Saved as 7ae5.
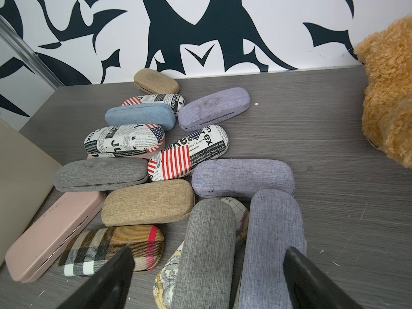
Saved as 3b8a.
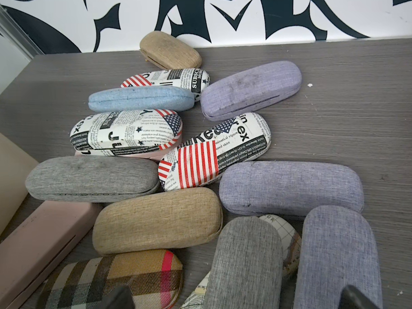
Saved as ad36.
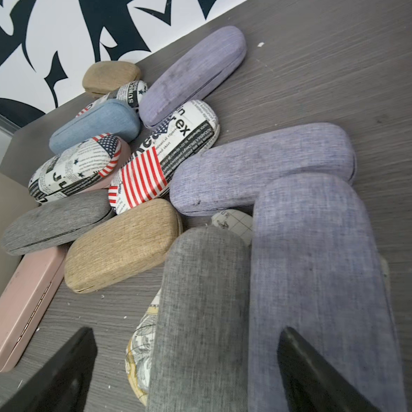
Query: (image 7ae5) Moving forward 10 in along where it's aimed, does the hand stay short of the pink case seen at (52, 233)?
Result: no
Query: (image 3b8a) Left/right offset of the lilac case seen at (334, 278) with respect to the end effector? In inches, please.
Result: About 2.8 in to the right, I think.
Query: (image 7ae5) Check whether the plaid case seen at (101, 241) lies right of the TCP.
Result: no
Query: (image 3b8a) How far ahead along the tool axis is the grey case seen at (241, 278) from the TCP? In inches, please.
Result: Around 2.3 in to go.
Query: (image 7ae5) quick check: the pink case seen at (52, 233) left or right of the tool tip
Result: That's left.
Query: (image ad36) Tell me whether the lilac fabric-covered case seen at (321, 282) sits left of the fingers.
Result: no
